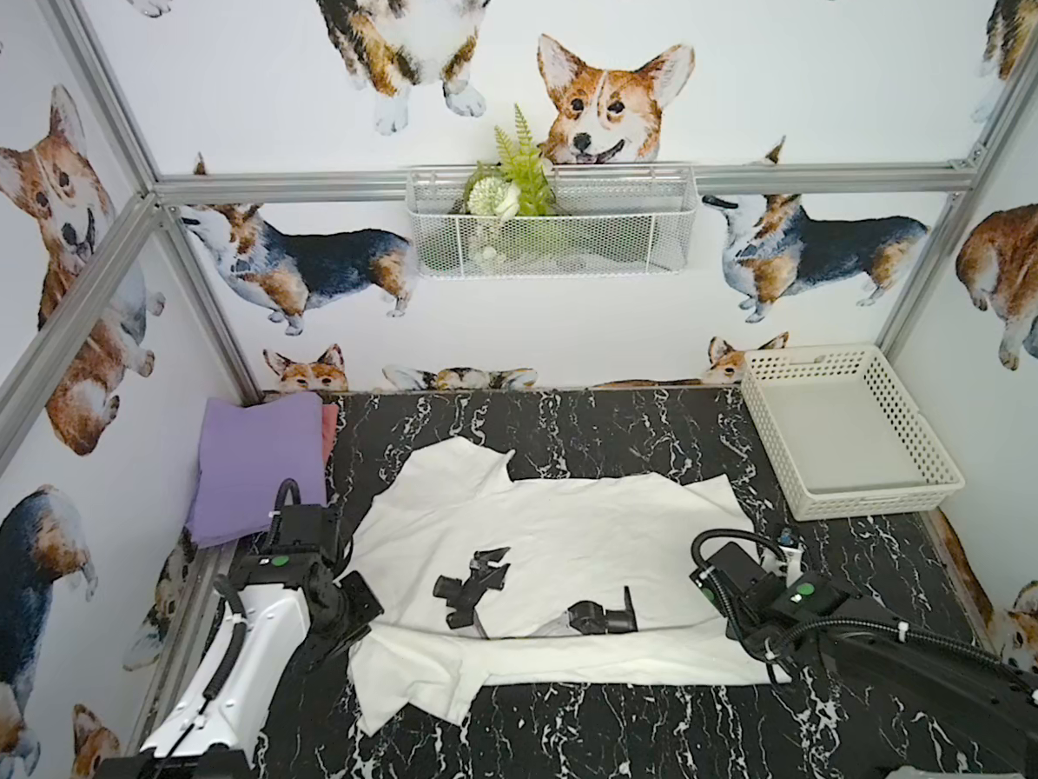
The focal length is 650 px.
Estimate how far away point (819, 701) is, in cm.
87.0
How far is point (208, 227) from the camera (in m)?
1.006
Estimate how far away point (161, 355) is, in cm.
95.2
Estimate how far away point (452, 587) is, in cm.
97.6
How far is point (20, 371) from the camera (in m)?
0.686
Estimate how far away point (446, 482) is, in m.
1.114
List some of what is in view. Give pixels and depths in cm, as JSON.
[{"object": "white plastic basket", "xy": [844, 436], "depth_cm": 112.5}, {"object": "folded pink t-shirt", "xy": [330, 412], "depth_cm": 118.3}, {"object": "artificial green fern plant", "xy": [508, 208], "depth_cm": 82.9}]
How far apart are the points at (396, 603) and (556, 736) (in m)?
0.298
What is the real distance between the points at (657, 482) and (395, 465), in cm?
45.2
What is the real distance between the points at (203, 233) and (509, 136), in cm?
53.2
